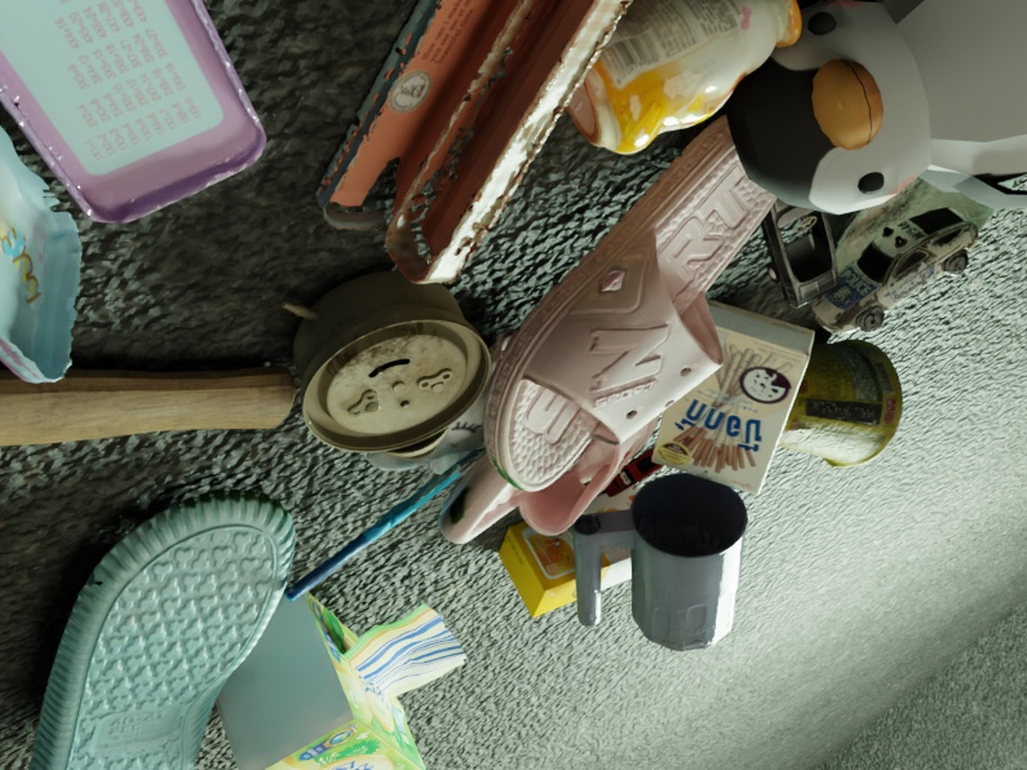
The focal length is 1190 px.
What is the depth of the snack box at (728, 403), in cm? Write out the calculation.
Opposite edges: (767, 316), (706, 478)
Physical size across the view ≈ 11.7 cm
Size in pixels = √((767 − 706)² + (478 − 316)²) = 173 px
Distance from the camera = focal length × physical size / size in pixels = 1190 × 11.7 / 173 = 80.5 cm
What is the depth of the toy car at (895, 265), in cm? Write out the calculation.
Opposite edges: (819, 325), (970, 222)
Physical size across the view ≈ 11.4 cm
Size in pixels = √((970 − 819)² + (325 − 222)²) = 183 px
Distance from the camera = focal length × physical size / size in pixels = 1190 × 11.4 / 183 = 74.1 cm
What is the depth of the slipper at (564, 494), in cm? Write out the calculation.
Opposite edges: (442, 534), (656, 422)
Physical size across the view ≈ 15.3 cm
Size in pixels = √((656 − 442)² + (534 − 422)²) = 242 px
Distance from the camera = focal length × physical size / size in pixels = 1190 × 15.3 / 242 = 75.2 cm
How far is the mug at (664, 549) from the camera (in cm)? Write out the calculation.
Opposite edges: (570, 530), (745, 530)
Physical size across the view ≈ 12.7 cm
Size in pixels = 745 − 570 = 175 px
Distance from the camera = focal length × physical size / size in pixels = 1190 × 12.7 / 175 = 86.4 cm
